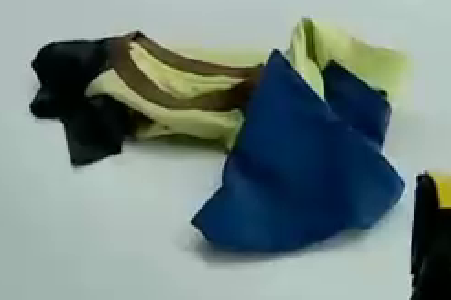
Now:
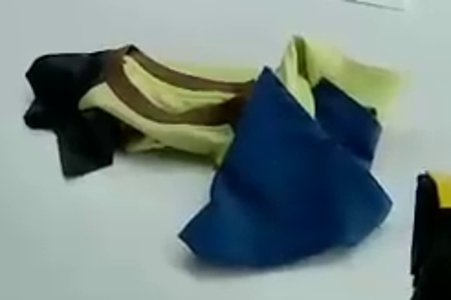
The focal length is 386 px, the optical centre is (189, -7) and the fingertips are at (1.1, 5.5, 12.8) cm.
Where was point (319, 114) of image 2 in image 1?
[329, 97]
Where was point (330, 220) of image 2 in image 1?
[343, 202]
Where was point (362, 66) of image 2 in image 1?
[369, 48]
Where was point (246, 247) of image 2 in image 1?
[259, 232]
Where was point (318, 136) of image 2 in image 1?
[329, 118]
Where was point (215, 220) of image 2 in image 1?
[227, 205]
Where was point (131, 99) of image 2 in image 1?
[138, 85]
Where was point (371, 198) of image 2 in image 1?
[383, 180]
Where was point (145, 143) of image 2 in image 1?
[154, 130]
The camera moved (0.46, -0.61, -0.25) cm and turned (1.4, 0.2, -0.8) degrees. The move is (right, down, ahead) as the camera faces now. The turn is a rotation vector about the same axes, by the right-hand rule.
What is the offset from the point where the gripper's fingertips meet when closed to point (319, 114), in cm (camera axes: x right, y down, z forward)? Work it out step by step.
In image 1: (329, 97)
Lens distortion: too large to triangulate
Depth by eye ≈ 28.1 cm
Right of the camera ≈ 10.3 cm
Down from the camera ≈ 9.6 cm
From the fingertips = (right, down, depth) − fingertips = (10.3, 9.6, 28.1) − (1.1, 5.5, 12.8) = (9.2, 4.1, 15.3) cm
Between the fingers? no
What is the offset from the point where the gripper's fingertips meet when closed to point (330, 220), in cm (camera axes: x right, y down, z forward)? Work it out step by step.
In image 1: (343, 202)
Lens distortion: significant, but it mostly cancels in the depth
Without the rotation = (343, 202) rotated by (-1.4, -0.2, 0.8) degrees = (341, 216)
Shift in x = 341 − 330 = 11 px
Pixels from centre = 341 − 189 = 152 px
Depth = (focal length × move right − pixels from centre × move ahead) / shift = (386 × 0.46 − 152 × (-0.25)) / 11 = (177.56 − (-38)) / 11 = 215.56 / 11 = 19.6 cm
Right of the camera ≈ 8.7 cm
Down from the camera ≈ 14.0 cm
From the fingertips = (right, down, depth) − fingertips = (8.7, 14.0, 19.6) − (1.1, 5.5, 12.8) = (7.6, 8.5, 6.8) cm
Between the fingers? no
